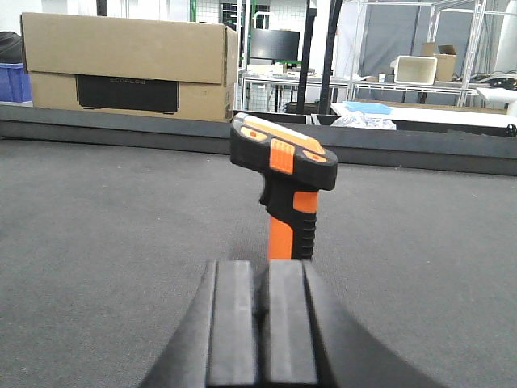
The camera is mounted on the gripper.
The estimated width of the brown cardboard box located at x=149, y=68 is 21.2 centimeters.
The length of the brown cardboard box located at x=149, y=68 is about 48.8 centimeters.
